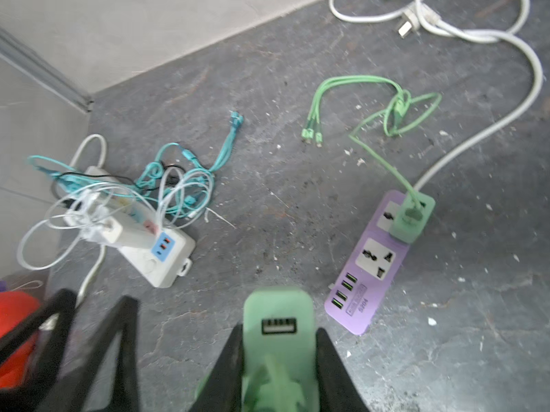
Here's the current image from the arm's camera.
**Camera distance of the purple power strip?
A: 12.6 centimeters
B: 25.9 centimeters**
B

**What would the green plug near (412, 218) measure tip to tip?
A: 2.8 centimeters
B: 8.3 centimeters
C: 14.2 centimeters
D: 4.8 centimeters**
D

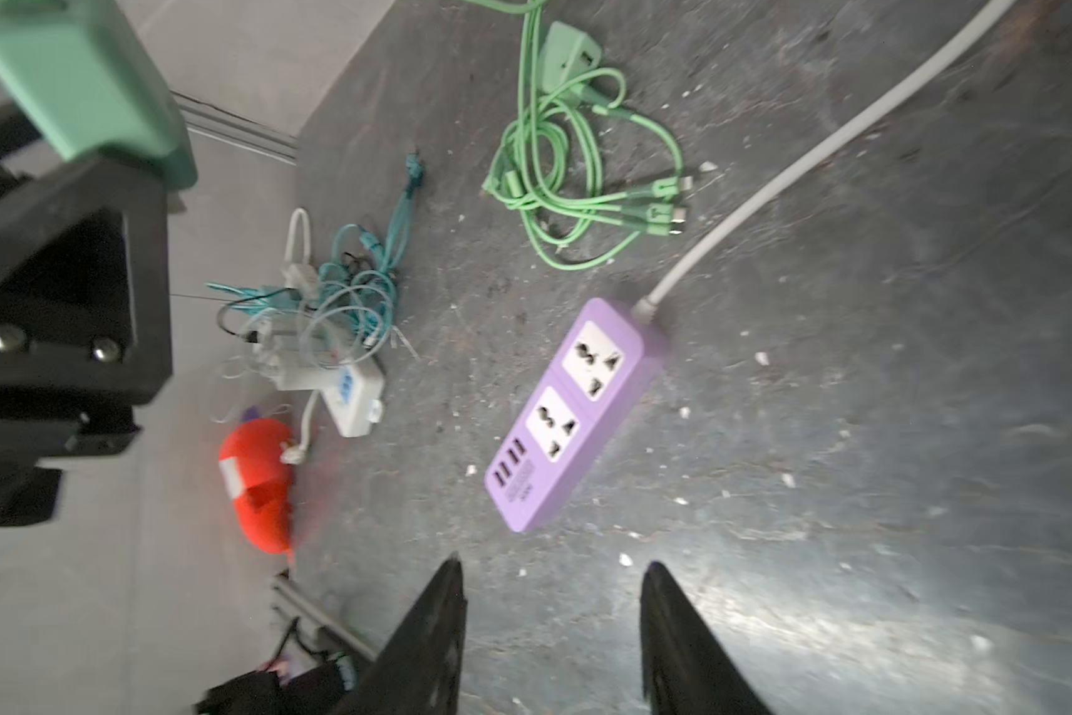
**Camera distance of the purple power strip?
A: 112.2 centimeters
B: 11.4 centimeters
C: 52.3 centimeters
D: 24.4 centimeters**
D

